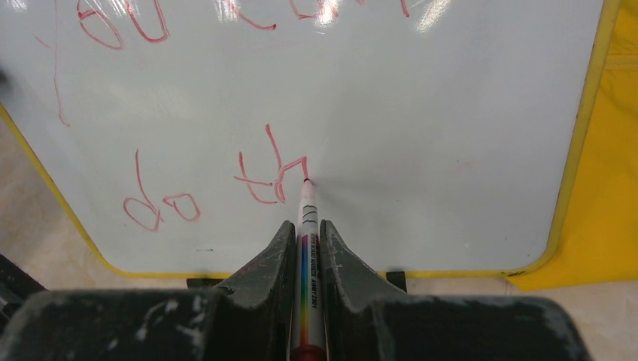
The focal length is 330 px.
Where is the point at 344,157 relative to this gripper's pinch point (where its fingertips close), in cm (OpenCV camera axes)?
(1.9, -3.5, 4.4)

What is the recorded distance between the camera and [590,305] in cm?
22.2

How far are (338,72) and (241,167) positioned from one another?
8.6 centimetres

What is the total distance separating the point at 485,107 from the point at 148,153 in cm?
20.5

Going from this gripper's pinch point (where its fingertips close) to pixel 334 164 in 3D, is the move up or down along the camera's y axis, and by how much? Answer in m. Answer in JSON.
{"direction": "up", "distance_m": 0.031}

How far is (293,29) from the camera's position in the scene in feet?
0.53

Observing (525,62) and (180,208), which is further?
(180,208)

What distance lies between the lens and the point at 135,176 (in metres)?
0.23

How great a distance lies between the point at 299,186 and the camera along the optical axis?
209 mm

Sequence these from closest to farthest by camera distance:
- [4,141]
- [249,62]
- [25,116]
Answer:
[249,62] → [25,116] → [4,141]

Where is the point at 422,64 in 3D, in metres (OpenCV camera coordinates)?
(0.051, -0.058, 0.160)

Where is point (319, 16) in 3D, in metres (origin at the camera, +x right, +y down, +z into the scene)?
(0.000, -0.080, 0.157)

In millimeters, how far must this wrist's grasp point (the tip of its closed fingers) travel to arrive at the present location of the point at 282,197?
70

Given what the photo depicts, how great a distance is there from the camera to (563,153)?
17.1cm

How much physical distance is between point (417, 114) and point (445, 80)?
0.071 ft

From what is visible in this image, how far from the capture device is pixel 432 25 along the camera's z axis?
0.15m

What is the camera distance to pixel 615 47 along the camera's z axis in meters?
0.24

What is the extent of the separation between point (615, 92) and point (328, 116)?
8.19 inches

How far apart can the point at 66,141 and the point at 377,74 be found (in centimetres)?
21.1

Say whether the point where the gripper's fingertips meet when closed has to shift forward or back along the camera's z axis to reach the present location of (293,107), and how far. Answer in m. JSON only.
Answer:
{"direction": "forward", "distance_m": 0.033}

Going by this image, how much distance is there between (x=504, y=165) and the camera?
0.588 feet

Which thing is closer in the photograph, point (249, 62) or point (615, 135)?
point (249, 62)

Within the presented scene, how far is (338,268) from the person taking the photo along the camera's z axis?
0.296 ft

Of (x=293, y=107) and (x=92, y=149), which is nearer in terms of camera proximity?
(x=293, y=107)

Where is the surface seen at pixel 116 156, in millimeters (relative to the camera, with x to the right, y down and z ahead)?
(-138, -18, 220)

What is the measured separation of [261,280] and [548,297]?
0.24 metres

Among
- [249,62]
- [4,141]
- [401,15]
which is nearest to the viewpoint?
[401,15]
